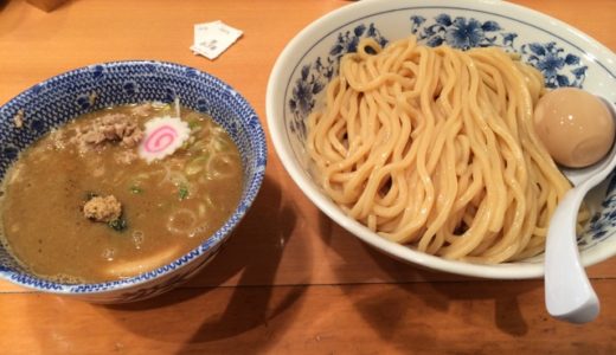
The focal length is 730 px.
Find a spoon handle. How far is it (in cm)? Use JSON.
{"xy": [568, 265], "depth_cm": 41.5}
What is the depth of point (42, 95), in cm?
51.9
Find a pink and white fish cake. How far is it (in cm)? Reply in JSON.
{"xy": [162, 137], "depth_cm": 53.9}
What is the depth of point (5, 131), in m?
0.503
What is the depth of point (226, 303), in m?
0.496
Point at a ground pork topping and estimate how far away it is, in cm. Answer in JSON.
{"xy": [111, 131], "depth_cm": 53.1}
